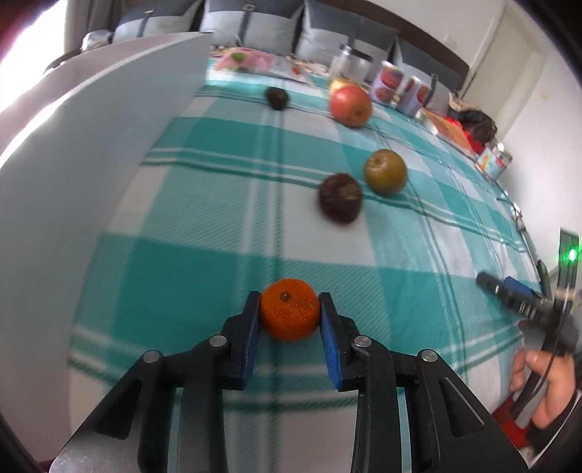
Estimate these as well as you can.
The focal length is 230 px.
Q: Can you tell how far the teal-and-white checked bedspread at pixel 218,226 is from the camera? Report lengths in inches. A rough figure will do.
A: 6 in
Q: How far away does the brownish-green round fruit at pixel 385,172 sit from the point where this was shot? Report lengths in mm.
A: 196 mm
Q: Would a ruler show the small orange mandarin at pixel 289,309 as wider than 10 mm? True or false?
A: true
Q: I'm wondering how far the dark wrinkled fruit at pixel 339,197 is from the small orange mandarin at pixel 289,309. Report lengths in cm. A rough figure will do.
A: 10 cm
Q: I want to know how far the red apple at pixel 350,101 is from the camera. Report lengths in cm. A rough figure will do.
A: 27 cm
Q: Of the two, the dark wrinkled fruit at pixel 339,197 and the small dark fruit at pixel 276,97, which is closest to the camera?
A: the dark wrinkled fruit
